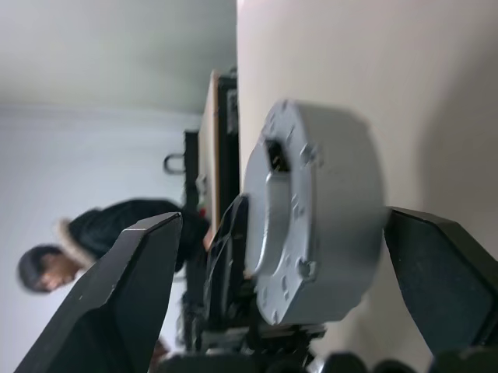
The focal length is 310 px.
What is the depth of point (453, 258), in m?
0.069
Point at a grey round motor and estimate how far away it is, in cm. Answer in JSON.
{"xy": [313, 182], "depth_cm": 8.3}
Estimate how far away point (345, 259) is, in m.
0.091
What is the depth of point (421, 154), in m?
0.162
